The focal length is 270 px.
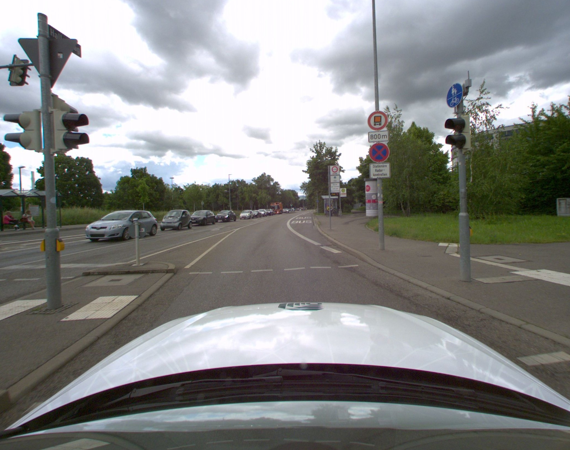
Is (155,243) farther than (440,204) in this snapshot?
No

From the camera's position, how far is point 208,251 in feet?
31.9

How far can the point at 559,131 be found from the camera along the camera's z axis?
777 inches

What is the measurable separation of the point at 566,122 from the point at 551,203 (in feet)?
21.7

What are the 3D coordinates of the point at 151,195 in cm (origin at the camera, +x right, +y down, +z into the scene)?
(-2259, -498, 4592)

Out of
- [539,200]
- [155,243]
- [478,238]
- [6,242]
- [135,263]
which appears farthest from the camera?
[539,200]

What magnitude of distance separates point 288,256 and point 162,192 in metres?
47.7

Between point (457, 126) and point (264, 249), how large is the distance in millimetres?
7105

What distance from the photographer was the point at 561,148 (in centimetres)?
1921

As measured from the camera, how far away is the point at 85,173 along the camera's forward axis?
37587 mm

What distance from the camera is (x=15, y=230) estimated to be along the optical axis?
1940cm

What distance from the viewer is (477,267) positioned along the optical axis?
242 inches

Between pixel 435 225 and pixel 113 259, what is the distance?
1415cm

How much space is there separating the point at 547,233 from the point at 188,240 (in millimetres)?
15189

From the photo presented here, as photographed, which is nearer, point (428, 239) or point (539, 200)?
point (428, 239)

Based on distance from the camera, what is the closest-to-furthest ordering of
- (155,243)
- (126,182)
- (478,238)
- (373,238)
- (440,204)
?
(478,238), (373,238), (155,243), (440,204), (126,182)

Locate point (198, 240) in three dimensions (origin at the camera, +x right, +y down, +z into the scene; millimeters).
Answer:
(-4153, 719, 13134)

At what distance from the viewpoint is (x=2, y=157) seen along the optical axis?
30497mm

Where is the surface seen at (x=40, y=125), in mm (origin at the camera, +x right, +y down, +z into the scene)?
(-3519, -1429, 3890)

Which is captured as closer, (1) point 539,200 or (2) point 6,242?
(2) point 6,242

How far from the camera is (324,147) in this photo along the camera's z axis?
1639 inches

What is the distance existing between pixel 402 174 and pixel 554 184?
12.4 metres

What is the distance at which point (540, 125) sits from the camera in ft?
70.4
